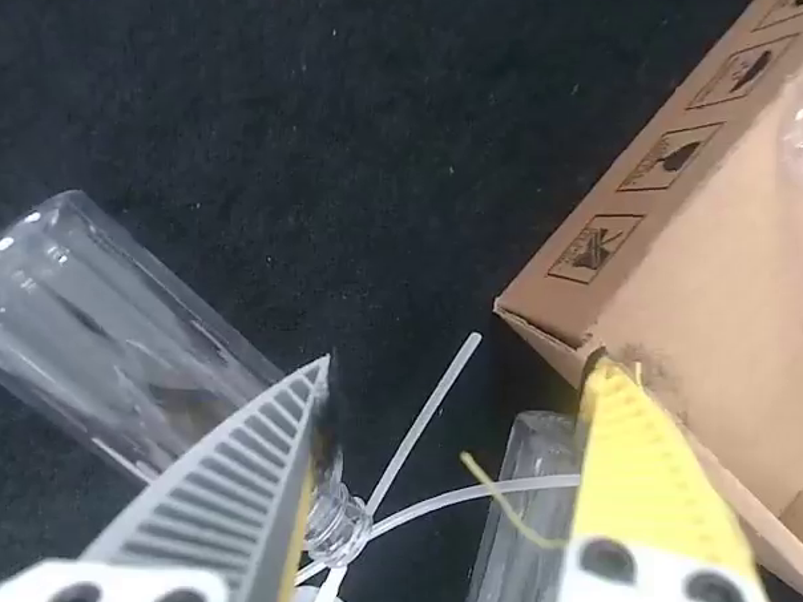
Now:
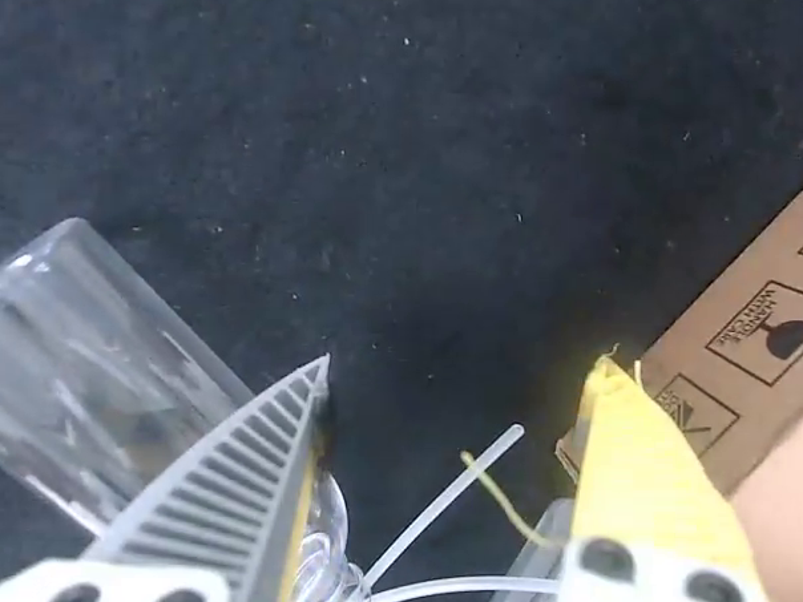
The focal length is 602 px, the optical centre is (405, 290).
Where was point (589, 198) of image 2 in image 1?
[505, 147]
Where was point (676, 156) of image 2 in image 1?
[568, 105]
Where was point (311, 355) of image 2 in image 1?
[289, 310]
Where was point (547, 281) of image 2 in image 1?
[482, 221]
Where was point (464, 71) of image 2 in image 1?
[385, 53]
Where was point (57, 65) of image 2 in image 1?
[48, 80]
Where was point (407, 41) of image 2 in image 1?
[335, 33]
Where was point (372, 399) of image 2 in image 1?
[348, 345]
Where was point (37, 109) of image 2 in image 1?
[33, 118]
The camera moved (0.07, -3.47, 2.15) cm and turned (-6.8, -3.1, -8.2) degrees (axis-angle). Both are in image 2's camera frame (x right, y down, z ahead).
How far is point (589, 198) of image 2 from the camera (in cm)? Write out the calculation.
Same point in image 1: (505, 147)
Lens distortion: small
Corrected for the turn = (505, 147) rotated by (6.8, 3.1, 8.2) degrees = (569, 86)
Disparity in y = 86 − 198 = -112 px
Pixels from centre = 86 − 290 = -204 px
Depth = (focal length × move down − pixels from centre × move ahead) ÷ disparity = (602 × (-3.47) − (-204) × 2.15) ÷ (-112) = (-2088.94 − (-438.6)) ÷ (-112) = -1650.34 ÷ (-112) = 14.7 cm
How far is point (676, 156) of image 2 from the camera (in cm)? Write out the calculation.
Same point in image 1: (568, 105)
Lens distortion: small
Corrected for the turn = (568, 105) rotated by (6.8, 3.1, 8.2) degrees = (643, 49)
Disparity in y = 49 − 156 = -107 px
Pixels from centre = 49 − 290 = -241 px
Depth = (focal length × move down − pixels from centre × move ahead) ÷ disparity = (602 × (-3.47) − (-241) × 2.15) ÷ (-107) = (-2088.94 − (-518.15)) ÷ (-107) = -1570.79 ÷ (-107) = 14.7 cm
